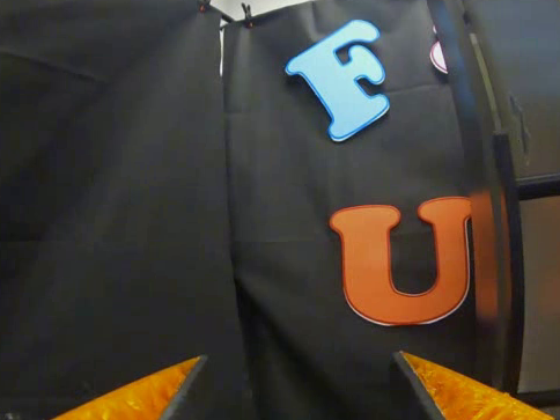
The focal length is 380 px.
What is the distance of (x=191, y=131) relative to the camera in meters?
0.75

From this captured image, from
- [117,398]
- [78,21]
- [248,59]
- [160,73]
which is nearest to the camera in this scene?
[117,398]

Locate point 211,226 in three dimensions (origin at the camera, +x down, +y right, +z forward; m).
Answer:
(0.038, -0.143, 0.754)

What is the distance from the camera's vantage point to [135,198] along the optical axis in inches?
24.56

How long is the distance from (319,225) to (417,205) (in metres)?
0.20

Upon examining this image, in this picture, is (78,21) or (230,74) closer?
(78,21)

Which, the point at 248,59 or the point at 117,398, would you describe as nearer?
the point at 117,398

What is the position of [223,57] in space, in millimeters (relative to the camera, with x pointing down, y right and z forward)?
(-448, -154, 882)

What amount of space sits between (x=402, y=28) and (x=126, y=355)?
37.28 inches

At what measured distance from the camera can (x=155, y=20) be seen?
26.95 inches

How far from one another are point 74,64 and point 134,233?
1.183ft

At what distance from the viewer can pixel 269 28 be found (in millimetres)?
872

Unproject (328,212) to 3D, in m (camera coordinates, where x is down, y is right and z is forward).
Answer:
(0.006, 0.098, 0.748)

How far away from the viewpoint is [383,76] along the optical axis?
2.417 ft

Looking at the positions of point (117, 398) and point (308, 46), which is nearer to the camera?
point (117, 398)

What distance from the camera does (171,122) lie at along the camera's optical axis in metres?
0.71

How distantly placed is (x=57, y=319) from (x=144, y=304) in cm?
16.5

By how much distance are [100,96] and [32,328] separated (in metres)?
0.45

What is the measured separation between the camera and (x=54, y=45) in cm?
49.9

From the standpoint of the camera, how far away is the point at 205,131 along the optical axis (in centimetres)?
78.0

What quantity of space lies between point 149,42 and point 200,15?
21.2 cm

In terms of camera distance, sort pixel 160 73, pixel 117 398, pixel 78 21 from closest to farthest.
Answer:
pixel 117 398 < pixel 78 21 < pixel 160 73

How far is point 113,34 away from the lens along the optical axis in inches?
23.70
